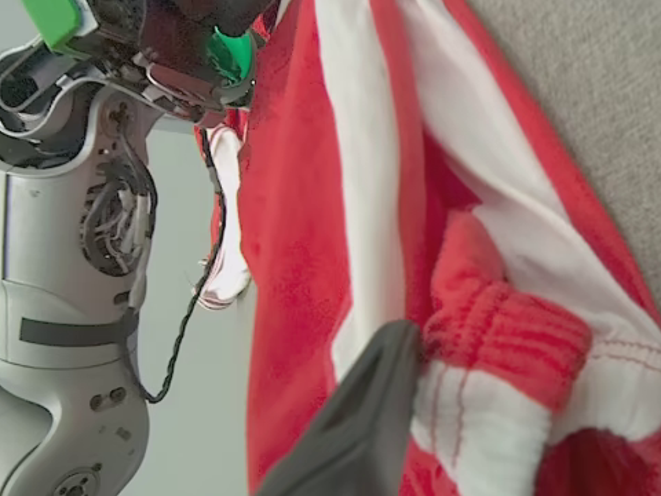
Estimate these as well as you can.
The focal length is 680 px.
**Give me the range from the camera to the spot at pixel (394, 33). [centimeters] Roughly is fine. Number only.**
17

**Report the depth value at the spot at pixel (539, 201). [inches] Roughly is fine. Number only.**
5

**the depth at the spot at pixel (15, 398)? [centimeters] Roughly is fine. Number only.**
41

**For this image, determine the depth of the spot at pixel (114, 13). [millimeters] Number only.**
312

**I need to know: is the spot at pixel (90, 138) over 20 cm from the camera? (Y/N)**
Y

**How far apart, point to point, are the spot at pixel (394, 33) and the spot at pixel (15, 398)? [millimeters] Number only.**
323

